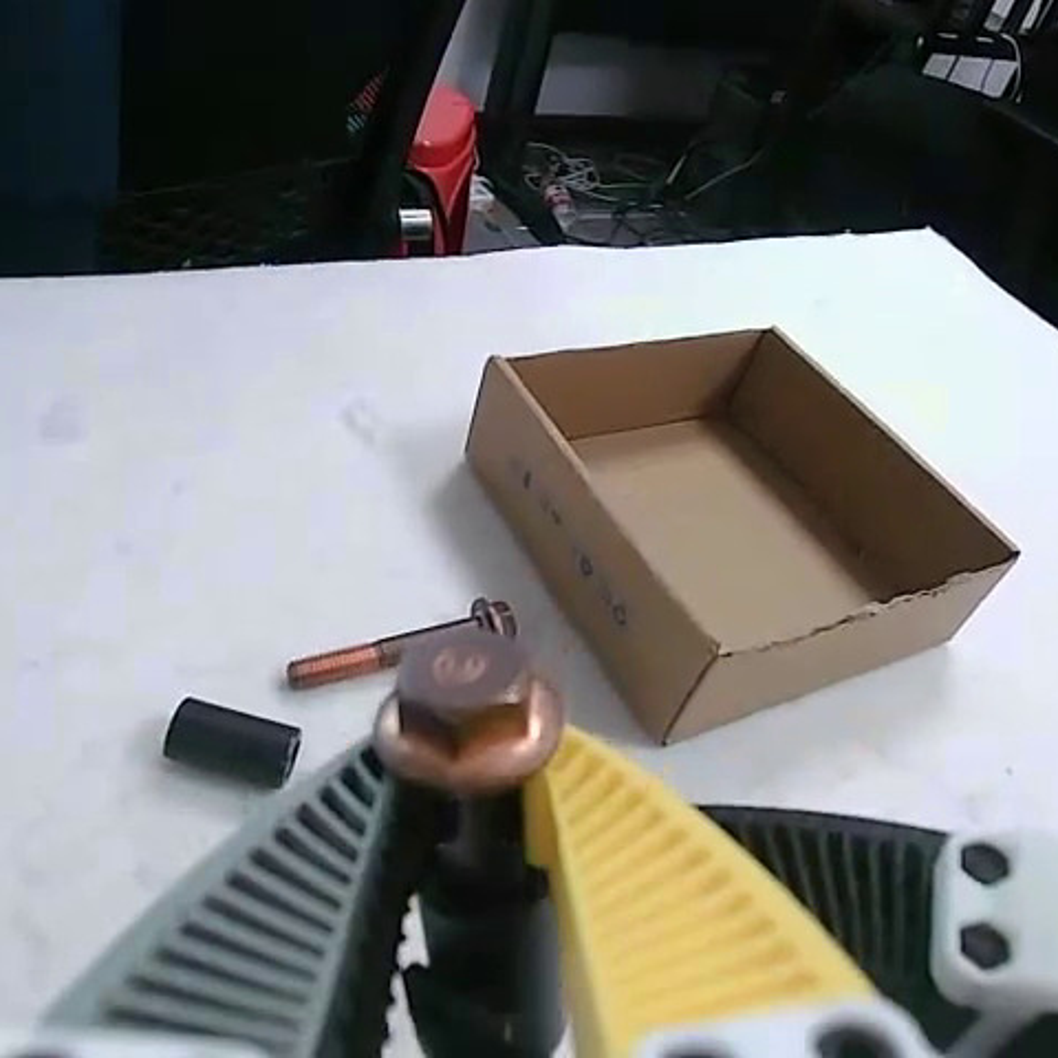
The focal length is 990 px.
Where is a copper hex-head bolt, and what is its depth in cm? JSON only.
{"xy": [470, 721], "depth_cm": 10.3}
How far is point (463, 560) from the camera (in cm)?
37.1
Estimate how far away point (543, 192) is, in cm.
267.7
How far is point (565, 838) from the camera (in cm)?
9.8
